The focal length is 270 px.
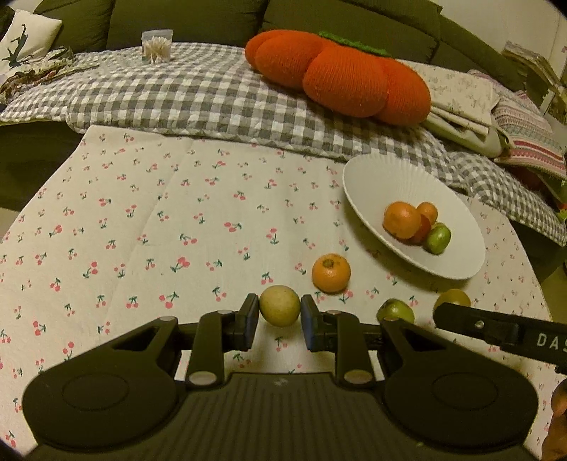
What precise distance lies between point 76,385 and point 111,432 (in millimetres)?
20

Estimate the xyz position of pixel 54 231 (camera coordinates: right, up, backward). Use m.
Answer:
(-0.243, 0.007, -0.206)

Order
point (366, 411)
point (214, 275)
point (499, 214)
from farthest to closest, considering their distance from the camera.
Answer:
point (499, 214) → point (214, 275) → point (366, 411)

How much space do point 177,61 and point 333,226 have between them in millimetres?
472

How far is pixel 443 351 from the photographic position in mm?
62

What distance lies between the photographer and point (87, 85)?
321mm

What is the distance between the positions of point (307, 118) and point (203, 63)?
0.27 meters

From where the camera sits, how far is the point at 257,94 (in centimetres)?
36.5

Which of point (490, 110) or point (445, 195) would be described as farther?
point (490, 110)

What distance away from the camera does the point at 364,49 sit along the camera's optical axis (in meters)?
0.36

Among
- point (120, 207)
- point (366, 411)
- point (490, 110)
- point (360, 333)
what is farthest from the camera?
point (490, 110)

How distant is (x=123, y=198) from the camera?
25.8 centimetres

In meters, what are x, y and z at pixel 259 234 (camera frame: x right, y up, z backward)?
(-0.021, 0.004, -0.261)

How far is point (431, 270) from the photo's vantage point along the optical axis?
0.22 meters

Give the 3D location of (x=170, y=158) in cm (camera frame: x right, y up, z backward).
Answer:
(-14.7, 10.6, -32.0)

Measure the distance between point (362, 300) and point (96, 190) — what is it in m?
0.32

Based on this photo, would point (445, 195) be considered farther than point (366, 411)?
Yes

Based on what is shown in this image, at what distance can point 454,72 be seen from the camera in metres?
0.52

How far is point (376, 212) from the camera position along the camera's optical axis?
30.4 cm

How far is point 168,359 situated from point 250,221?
204mm

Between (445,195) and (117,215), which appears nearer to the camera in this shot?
(117,215)

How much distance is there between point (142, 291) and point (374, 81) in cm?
39.8

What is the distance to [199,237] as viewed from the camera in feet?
0.81
